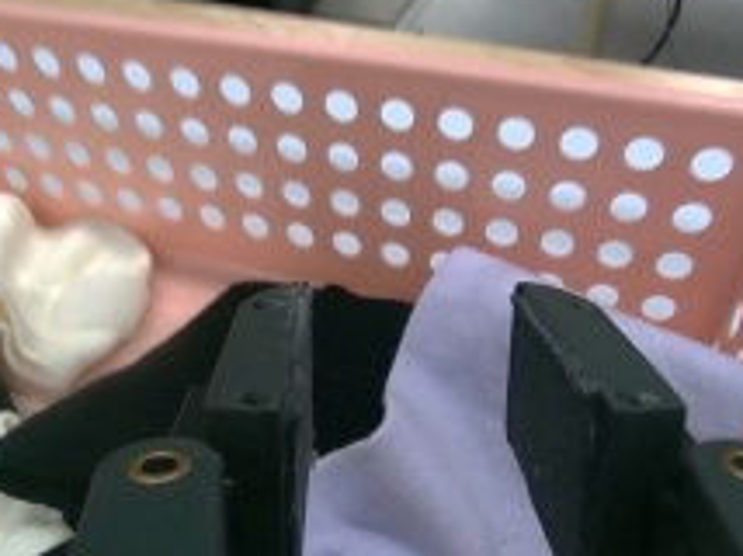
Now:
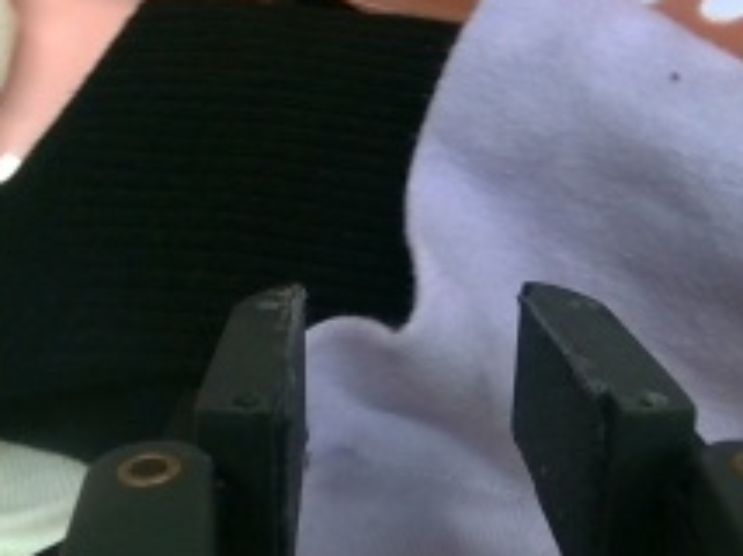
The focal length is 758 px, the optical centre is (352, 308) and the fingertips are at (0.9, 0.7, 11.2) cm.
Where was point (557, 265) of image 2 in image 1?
[487, 432]
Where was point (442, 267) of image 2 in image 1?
[406, 422]
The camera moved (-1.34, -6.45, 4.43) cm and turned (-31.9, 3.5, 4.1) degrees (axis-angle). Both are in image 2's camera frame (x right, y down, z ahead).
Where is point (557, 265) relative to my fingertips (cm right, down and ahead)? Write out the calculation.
Match in image 1: (487, 432)
Lens distortion: small
Without the rotation = (487, 432) rotated by (31.9, -3.5, -4.1) degrees = (439, -16)
Shift in y = -16 - 265 = -281 px
Pixels from centre = -16 - 308 = -324 px
Depth = (focal length · move down - pixels from centre · move ahead) / shift = (758 · (-6.45) - (-324) · 4.43) / (-281) = (-4889.1 - (-1435.32)) / (-281) = -3453.78 / (-281) = 12.3 cm
Right of the camera = (x - centre x) · depth / focal length = (557 - 352) · 12.3 / 758 = 3.3 cm
Down from the camera = (y - centre y) · depth / focal length = (265 - 308) · 12.3 / 758 = -0.7 cm
Offset = (right, down, depth) - fingertips = (3.3, -0.7, 12.3) - (0.9, 0.7, 11.2) = (2.4, -1.4, 1.1) cm
Between the fingers? maybe
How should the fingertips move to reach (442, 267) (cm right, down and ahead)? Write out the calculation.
Match in image 1: (406, 422)
Lens distortion: small
Without the rotation = (406, 422) rotated by (31.9, -3.5, -4.1) degrees = (353, -22)
Shift in y = -22 - 267 = -289 px
Pixels from centre = -22 - 308 = -330 px
Depth = (focal length · move down - pixels from centre · move ahead) / shift = (758 · (-6.45) - (-330) · 4.43) / (-289) = (-4889.1 - (-1461.9)) / (-289) = -3427.2 / (-289) = 11.9 cm
Right of the camera = (x - centre x) · depth / focal length = (442 - 352) · 11.9 / 758 = 1.4 cm
Down from the camera = (y - centre y) · depth / focal length = (267 - 308) · 11.9 / 758 = -0.6 cm
Offset = (right, down, depth) - fingertips = (1.4, -0.6, 11.9) - (0.9, 0.7, 11.2) = (0.5, -1.3, 0.7) cm
Between the fingers? maybe
